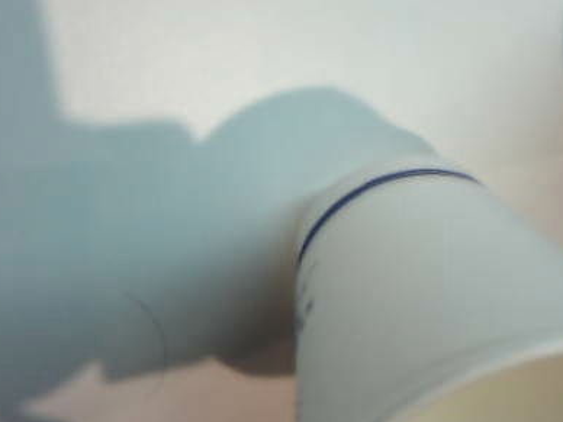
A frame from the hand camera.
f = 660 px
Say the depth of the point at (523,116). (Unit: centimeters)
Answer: 18.0 centimeters or so.
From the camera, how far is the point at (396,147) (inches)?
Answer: It's 6.8 inches away.
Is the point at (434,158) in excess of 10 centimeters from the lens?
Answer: Yes.
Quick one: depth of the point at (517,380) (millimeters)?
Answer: It's about 135 millimeters away.
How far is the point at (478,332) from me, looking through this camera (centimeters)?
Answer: Close to 8.2 centimeters.
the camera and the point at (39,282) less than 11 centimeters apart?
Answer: No.
